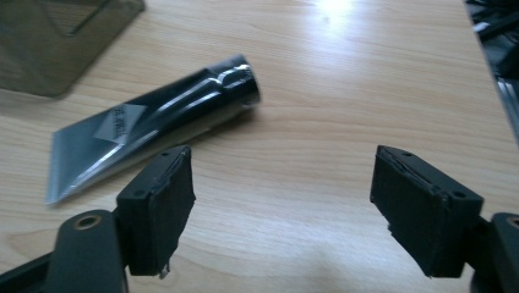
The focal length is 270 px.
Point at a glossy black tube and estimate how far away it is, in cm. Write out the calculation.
Position in the image: (174, 112)
Opposite edges: (50, 169), (252, 73)
Span in pixels = sqrt((252 - 50)^2 + (169 - 73)^2) = 224 px
True span: about 14.1 cm
Distance from the camera = focal length * true span / span in pixels = 270 * 14.1 / 224 = 17.0 cm
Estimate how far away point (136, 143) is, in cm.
16.1
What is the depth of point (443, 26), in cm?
25.3
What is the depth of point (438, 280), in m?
0.12
